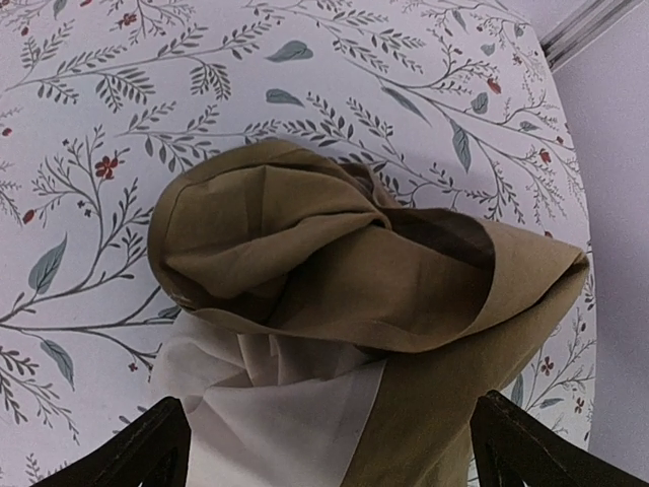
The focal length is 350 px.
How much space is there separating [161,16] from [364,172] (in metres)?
0.173

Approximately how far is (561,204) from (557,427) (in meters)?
0.179

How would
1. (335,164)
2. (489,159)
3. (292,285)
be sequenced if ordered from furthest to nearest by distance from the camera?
(489,159)
(335,164)
(292,285)

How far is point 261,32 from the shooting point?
0.641 ft

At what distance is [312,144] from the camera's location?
18.6cm

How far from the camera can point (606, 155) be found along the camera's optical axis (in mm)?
283

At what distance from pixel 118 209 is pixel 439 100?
0.705ft

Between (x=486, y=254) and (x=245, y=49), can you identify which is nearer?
(x=486, y=254)

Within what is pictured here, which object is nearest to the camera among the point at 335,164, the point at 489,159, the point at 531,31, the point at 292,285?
the point at 292,285

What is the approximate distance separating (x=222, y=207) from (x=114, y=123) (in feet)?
0.278

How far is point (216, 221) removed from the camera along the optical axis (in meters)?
0.149

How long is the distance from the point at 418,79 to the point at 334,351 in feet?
0.641

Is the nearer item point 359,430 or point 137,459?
point 137,459

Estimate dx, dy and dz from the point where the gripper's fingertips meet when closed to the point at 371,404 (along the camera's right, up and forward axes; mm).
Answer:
(14, -5, 17)

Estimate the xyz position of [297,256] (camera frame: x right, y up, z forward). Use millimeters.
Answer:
(-10, -5, 125)

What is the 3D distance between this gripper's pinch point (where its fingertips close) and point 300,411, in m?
0.029

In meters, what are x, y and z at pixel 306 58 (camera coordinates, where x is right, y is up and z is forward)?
(-0.013, 0.117, 0.200)

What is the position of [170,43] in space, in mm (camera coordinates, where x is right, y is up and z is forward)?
(-97, 123, 176)

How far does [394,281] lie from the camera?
110mm

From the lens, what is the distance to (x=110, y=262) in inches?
5.58

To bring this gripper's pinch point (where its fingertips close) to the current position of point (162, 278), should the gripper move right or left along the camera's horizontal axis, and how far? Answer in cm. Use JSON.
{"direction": "left", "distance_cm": 7.0}

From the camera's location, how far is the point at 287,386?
122 millimetres

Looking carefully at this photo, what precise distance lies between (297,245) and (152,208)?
8.2 cm

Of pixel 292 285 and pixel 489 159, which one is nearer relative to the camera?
pixel 292 285

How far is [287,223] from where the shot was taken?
0.148 meters

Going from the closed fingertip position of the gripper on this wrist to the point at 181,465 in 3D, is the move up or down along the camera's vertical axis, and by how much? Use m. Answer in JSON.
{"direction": "down", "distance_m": 0.018}

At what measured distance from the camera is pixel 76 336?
0.129m
